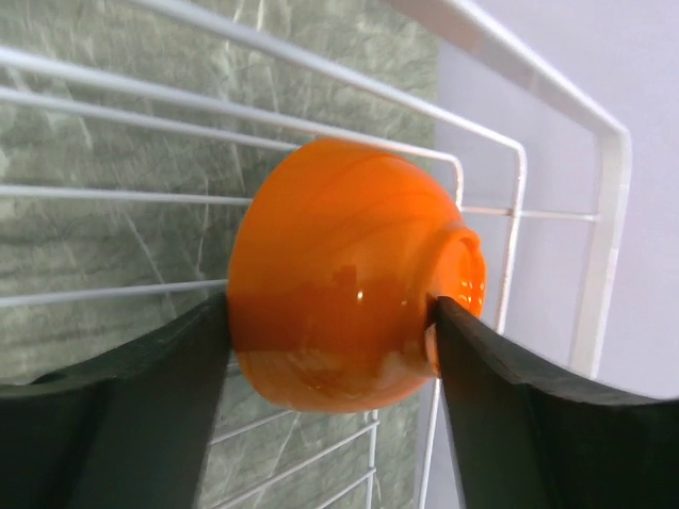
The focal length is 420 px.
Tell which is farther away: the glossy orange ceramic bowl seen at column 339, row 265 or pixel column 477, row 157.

pixel column 477, row 157

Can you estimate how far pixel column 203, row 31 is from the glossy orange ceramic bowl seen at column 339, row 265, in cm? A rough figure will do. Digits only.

10

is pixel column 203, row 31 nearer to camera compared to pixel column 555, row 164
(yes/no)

yes

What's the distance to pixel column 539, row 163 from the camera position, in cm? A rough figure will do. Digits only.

26

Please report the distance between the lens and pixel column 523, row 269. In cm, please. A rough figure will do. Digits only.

27

